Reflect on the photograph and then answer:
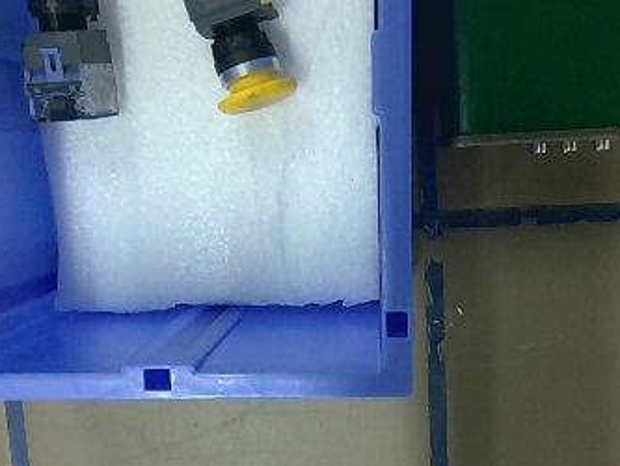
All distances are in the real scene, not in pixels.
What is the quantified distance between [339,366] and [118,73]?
18.5 cm

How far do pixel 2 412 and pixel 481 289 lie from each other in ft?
0.916

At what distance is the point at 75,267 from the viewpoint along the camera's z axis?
1.426ft

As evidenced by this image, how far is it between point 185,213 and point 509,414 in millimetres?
212

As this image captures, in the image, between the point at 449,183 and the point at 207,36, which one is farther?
the point at 449,183

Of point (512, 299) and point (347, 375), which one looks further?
point (512, 299)

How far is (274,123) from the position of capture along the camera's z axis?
0.416m

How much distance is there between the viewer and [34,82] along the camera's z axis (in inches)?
16.01

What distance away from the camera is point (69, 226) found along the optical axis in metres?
0.433

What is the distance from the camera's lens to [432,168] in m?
0.465

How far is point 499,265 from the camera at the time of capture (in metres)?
0.468

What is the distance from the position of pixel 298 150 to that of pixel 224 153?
0.035 meters

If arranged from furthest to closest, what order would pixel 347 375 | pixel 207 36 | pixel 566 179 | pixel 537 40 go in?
pixel 566 179 → pixel 207 36 → pixel 537 40 → pixel 347 375

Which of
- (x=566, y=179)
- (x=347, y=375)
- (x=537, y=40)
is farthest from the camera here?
(x=566, y=179)

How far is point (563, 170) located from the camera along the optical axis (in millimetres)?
461

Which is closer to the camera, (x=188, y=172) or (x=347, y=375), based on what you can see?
(x=347, y=375)

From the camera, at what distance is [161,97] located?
0.421 m

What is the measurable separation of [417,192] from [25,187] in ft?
0.650

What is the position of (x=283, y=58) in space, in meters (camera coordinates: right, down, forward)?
(-0.012, -0.083, 0.424)

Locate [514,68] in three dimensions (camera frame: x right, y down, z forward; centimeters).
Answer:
(9.0, -7.2, 38.2)

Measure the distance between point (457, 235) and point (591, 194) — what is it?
7.5cm

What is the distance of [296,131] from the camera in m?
0.416

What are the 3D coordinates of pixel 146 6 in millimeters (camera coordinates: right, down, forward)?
(-76, -105, 422)
